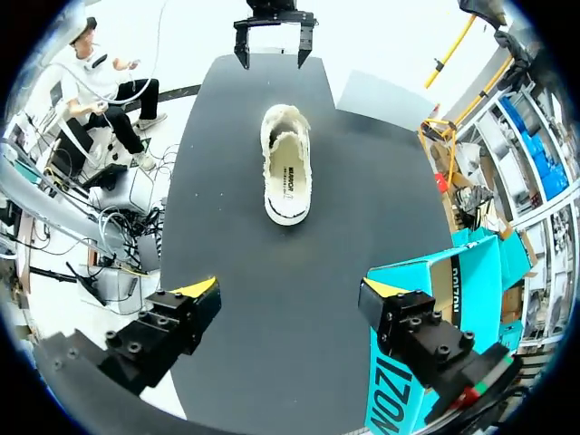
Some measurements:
Which of the spot at (349, 133) and the spot at (388, 278) is at the greater distance from the camera?
the spot at (349, 133)

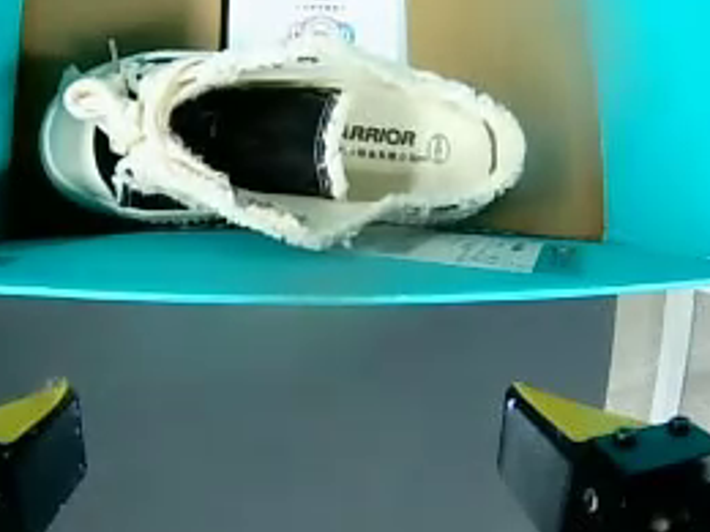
Which of the spot at (137, 102) and the spot at (473, 366) is at the greater distance from the camera?
the spot at (473, 366)

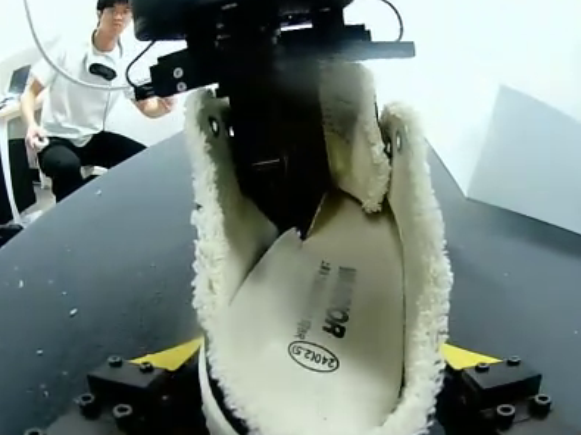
Which of the spot at (111, 187) and the spot at (375, 205) is at the greater distance from the camera?
the spot at (111, 187)

